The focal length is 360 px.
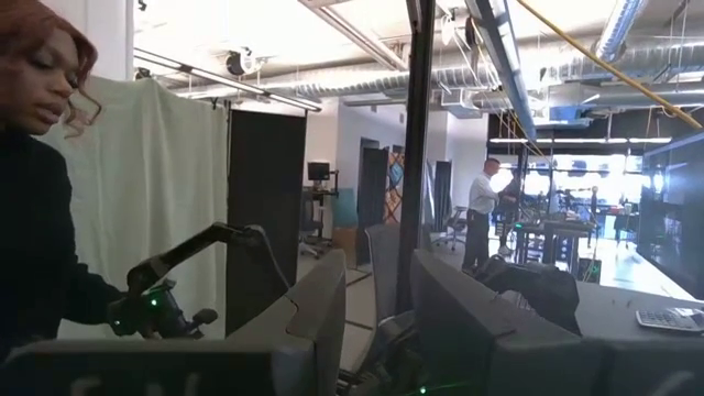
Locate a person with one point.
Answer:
(45, 220)

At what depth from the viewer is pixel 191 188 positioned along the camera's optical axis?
2.094 metres

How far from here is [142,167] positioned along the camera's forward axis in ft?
5.982

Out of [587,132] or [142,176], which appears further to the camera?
[587,132]

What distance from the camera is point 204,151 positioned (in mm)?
2178

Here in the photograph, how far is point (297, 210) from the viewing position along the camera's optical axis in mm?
2585

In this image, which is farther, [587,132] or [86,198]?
[587,132]

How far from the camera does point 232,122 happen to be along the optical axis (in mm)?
2389

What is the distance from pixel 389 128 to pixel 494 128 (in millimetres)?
1621

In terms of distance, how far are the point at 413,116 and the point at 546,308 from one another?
0.411 m

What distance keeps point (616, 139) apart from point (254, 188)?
15.668 feet

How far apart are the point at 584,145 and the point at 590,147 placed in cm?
7.2

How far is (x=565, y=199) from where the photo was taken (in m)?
4.408

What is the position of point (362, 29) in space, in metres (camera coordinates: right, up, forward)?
(0.150, 1.935, 4.000)

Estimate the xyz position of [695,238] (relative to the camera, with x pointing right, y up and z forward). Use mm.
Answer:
(736, -80, 746)

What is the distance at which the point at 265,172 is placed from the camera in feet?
8.178

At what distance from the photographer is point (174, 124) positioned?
2000 millimetres

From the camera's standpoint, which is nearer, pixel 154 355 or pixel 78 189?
pixel 154 355
